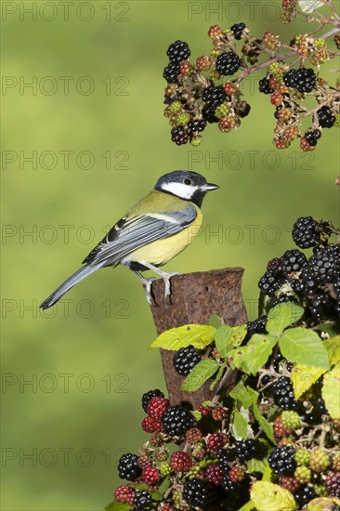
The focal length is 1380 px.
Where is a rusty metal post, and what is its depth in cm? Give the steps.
Location: (196, 310)
Endpoints: (170, 401), (213, 269)
Span in the image = sqrt((213 - 170)^2 + (401 - 269)^2) = 139 px
True span ≈ 9.3 cm
Depth = focal length * true span / span in the image = 1380 * 9.3 / 139 = 92.3 cm
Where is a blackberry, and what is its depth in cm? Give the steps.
Location: (284, 394)
Endpoints: (278, 379), (294, 411)
Span in the image = sqrt((294 - 278)^2 + (411 - 379)^2) = 36 px
True span ≈ 2.2 cm
Depth = focal length * true span / span in the image = 1380 * 2.2 / 36 = 84.3 cm
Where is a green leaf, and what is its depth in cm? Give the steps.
Location: (185, 337)
Endpoints: (150, 346), (215, 333)
Span in the image = sqrt((215 - 150)^2 + (346 - 333)^2) = 66 px
True span ≈ 4.3 cm
Depth = focal length * true span / span in the image = 1380 * 4.3 / 66 = 89.9 cm
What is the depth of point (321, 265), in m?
0.837
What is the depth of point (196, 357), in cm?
90.6
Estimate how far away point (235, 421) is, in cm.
86.9
